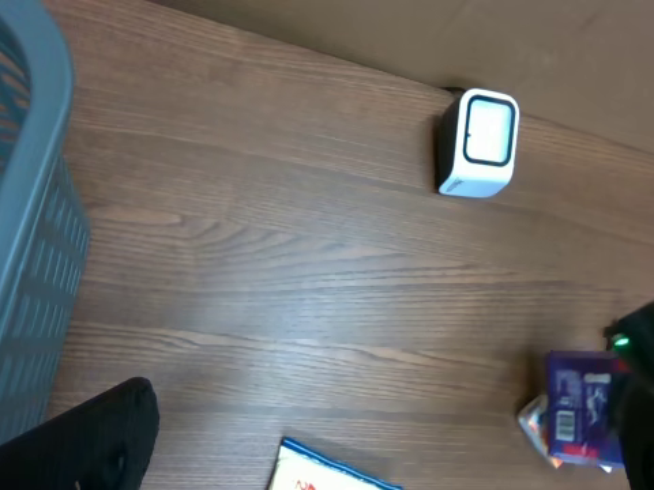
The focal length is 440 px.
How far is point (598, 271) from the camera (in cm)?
69.0
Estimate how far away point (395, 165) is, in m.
0.592
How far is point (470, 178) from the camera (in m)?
0.563
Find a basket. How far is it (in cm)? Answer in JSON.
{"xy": [14, 213], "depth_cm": 20.1}
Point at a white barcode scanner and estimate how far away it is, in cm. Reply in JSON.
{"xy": [477, 135], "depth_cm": 55.5}
